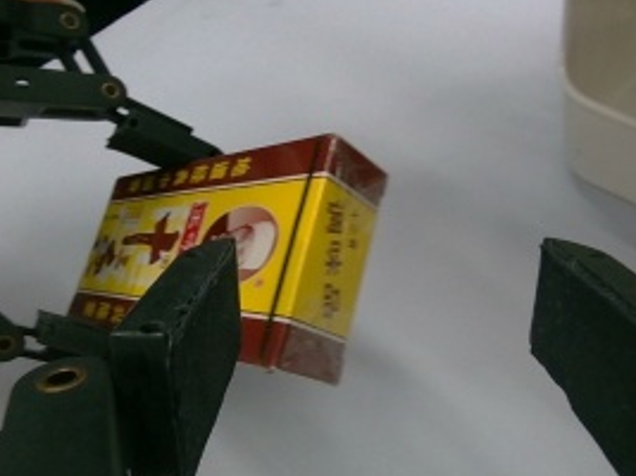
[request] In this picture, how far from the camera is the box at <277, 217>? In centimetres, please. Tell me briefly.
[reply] Looks like 13.0 cm.
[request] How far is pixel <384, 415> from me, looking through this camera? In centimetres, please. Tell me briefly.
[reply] Roughly 18.2 cm from the viewpoint.
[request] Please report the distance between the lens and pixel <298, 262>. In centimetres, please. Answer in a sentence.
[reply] The depth is 12.0 cm.
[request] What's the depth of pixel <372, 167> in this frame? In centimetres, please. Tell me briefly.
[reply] 13.4 cm from the camera.
